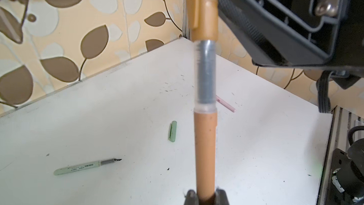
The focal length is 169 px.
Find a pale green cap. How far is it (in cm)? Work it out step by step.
Location: (171, 131)
Endpoints: (171, 141), (173, 121)
Apparent span = √((173 - 171)² + (141 - 121)²) = 20 px
Physical span ≈ 5.4 cm
Distance = focal length · physical span / apparent span = 169 · 5.4 / 20 = 45.6 cm
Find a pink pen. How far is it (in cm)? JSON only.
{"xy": [226, 104], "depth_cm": 53.9}
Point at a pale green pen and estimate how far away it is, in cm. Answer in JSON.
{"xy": [83, 166], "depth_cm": 35.5}
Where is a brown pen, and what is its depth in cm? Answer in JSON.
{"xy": [205, 151], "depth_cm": 7.7}
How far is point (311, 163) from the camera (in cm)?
43.5
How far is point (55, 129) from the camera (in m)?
0.408
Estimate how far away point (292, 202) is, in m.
0.363
